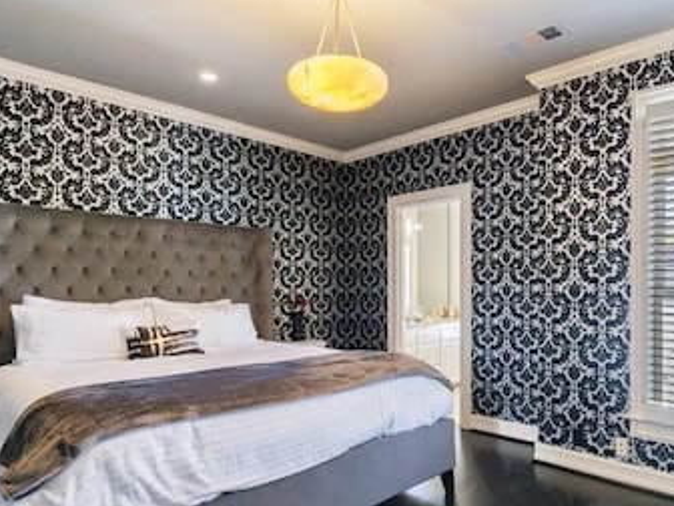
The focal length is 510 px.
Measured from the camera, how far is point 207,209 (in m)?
4.72

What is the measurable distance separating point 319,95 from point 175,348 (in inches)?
79.9

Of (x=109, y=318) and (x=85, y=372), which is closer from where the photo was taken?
(x=85, y=372)

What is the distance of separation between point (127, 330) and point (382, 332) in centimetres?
249

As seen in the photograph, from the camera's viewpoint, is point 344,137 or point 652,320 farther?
point 344,137

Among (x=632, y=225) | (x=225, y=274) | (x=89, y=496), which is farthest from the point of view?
(x=225, y=274)

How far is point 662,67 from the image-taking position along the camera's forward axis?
3.08 m

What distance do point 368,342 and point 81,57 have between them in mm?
3390

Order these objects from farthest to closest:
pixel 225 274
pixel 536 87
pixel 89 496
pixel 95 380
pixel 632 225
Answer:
pixel 225 274 → pixel 536 87 → pixel 632 225 → pixel 95 380 → pixel 89 496

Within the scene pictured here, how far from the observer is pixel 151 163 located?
4.43m

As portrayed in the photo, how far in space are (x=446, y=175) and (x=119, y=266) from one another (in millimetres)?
2828

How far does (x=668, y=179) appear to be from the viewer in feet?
9.89

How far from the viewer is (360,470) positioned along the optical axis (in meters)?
2.49

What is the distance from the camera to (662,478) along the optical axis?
2849mm

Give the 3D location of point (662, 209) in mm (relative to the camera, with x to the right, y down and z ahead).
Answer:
(2048, -265, 3024)

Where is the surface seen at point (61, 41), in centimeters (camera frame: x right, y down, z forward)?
(-164, -126, 348)

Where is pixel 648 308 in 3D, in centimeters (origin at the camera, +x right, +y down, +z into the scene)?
(200, 35, 304)

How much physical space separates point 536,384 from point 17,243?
3.78 m

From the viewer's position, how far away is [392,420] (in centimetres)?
268

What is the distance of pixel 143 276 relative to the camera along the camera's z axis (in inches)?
167

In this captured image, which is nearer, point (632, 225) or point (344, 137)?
point (632, 225)

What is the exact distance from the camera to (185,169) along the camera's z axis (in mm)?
4613

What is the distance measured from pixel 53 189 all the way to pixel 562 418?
13.0 feet
